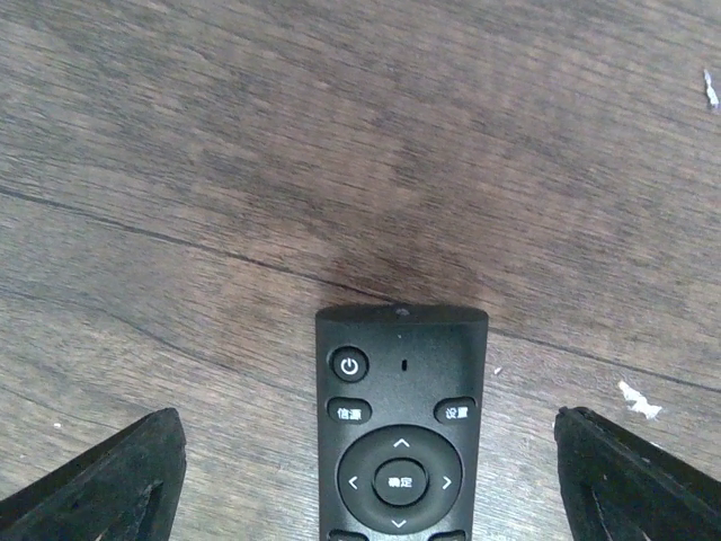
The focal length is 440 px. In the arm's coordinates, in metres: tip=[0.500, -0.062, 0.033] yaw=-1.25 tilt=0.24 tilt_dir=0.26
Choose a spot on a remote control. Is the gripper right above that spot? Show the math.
Remote control: at (399, 366)
Going straight down, the gripper lands at: (367, 423)
Offset right in the image ≈ 0.007 m
Offset up in the image ≈ 0.014 m
Image right, in the arm's axes = (cos(yaw), sin(yaw)) = (cos(-1.25), sin(-1.25)) = (0.315, -0.949)
Image up, in the arm's axes = (-sin(yaw), cos(yaw)) = (0.949, 0.315)
Move = offset right × image right + offset up × image up = 0.007 × (0.315, -0.949) + 0.014 × (0.949, 0.315) = (0.015, -0.002) m
New position = tip + move = (0.500, -0.062) + (0.015, -0.002) = (0.515, -0.064) m
Distance to move = √(0.015² + (-0.002)²) = 0.015 m
Lined up (within 0.02 m)? 0.015 < 0.02, so yes
